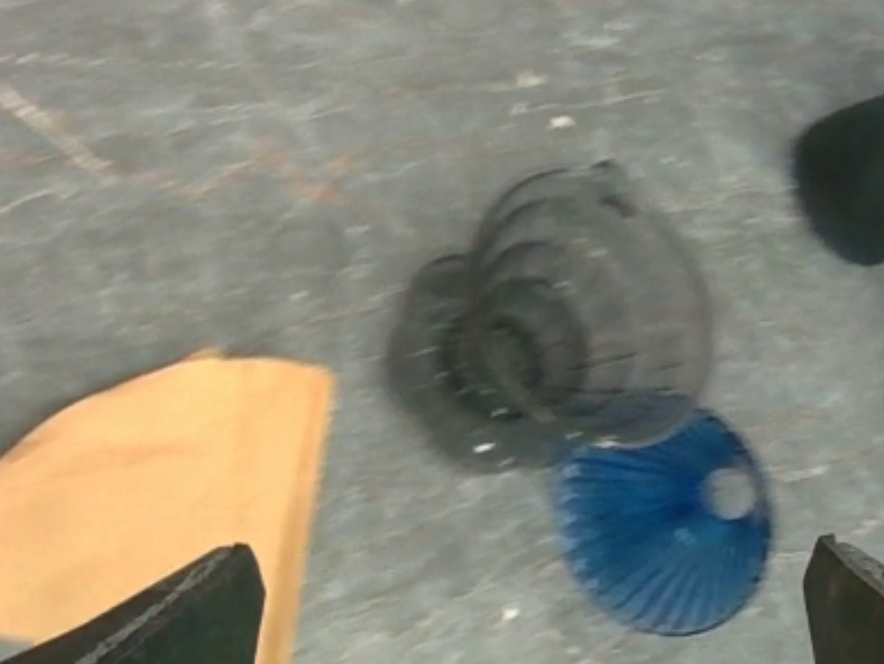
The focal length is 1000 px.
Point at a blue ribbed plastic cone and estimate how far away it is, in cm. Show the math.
Location: (662, 504)
Edges: (568, 564), (767, 500)
Apparent size = √((767 - 568)² + (564 - 500)²) = 209 px
Real size ≈ 8.7 cm
Distance = focal length × real size / apparent size = 1000 × 8.7 / 209 = 41.6 cm
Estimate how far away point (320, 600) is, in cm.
35.7
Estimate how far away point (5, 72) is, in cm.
33.9
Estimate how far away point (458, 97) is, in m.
0.442
